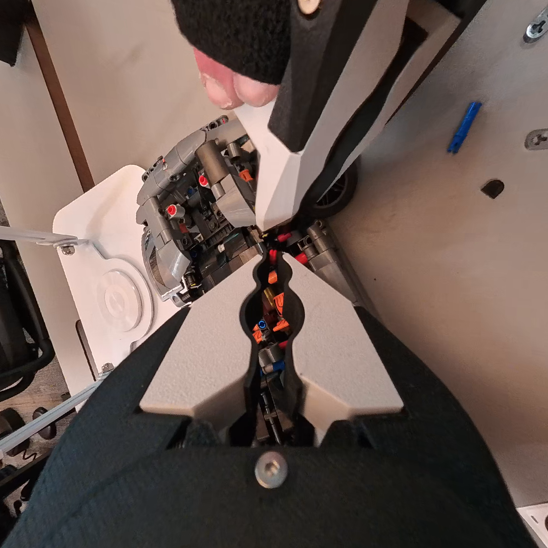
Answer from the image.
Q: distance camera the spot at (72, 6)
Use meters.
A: 0.25 m from the camera.
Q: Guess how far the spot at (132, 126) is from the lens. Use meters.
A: Approximately 0.24 m.
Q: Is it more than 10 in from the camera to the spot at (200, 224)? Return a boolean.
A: false
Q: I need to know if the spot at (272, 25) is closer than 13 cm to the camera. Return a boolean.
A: true
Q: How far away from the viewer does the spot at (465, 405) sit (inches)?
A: It's roughly 6 in from the lens.
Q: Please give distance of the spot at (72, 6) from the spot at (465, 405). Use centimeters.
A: Best guess: 44 cm.
